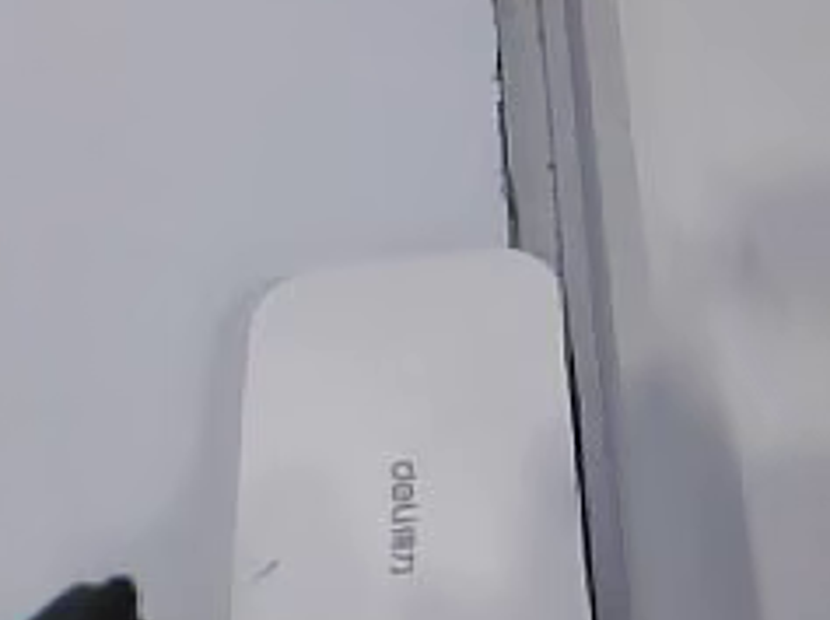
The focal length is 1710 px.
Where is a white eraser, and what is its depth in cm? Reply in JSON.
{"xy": [411, 583], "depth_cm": 29.1}
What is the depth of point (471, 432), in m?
0.312
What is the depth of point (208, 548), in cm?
34.1
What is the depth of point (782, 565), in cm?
33.6
